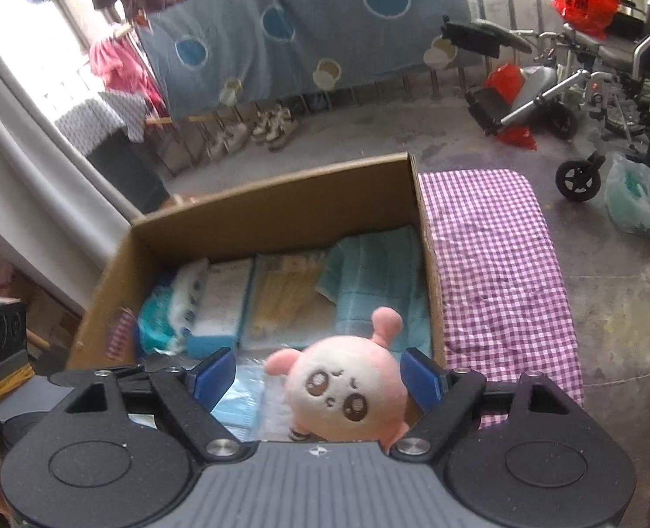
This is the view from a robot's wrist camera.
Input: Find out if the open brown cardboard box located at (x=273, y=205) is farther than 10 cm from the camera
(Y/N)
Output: Y
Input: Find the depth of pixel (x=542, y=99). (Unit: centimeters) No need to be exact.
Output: 63
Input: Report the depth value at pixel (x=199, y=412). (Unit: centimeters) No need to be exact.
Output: 7
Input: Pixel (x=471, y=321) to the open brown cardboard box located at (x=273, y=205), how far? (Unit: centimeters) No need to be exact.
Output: 23
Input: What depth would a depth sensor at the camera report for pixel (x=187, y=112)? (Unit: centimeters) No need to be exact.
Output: 168
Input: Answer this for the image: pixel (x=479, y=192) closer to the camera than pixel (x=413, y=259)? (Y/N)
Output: N
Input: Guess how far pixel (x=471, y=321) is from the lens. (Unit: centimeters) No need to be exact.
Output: 28
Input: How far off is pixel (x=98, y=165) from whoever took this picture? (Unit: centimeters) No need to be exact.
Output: 108
